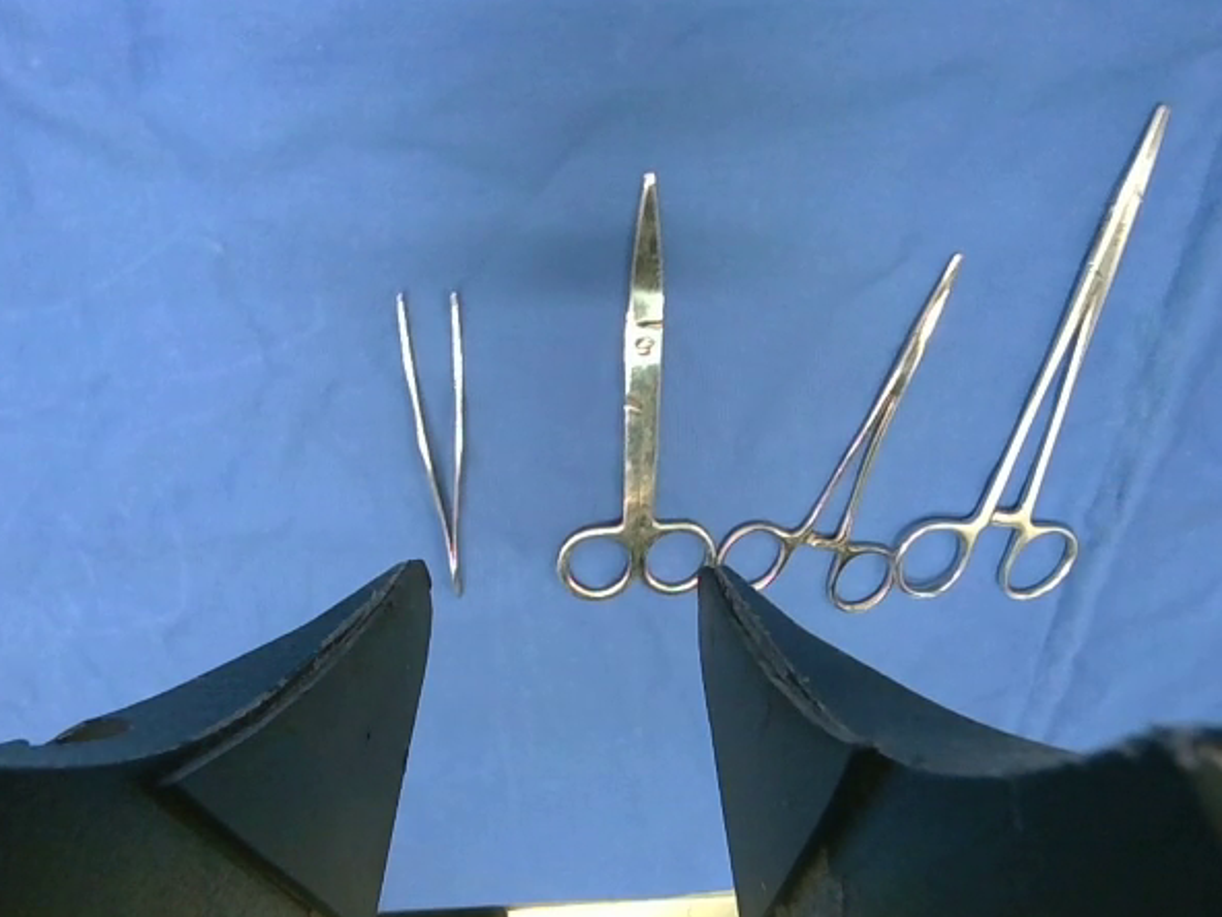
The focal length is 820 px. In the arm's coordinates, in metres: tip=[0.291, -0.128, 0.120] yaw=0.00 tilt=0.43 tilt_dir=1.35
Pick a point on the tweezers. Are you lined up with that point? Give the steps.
Tweezers: at (459, 422)
Going straight down, the gripper lands at: (549, 386)
Offset right in the image ≈ -0.027 m
Offset up in the image ≈ -0.010 m
Image right, in the arm's axes = (cos(yaw), sin(yaw)) = (cos(0.00), sin(0.00)) = (1.000, 0.000)
Image up, in the arm's axes = (-sin(yaw), cos(yaw)) = (0.000, 1.000)
Move = offset right × image right + offset up × image up = -0.027 × (1.000, 0.000) + (-0.010) × (0.000, 1.000) = (-0.027, -0.010) m
Goal = tip + move = (0.291, -0.128) + (-0.027, -0.010) = (0.264, -0.138) m
Distance to move = √((-0.027)² + (-0.010)²) = 0.029 m
Lined up (within 0.02 m)? 0.029 ≥ 0.02, so no
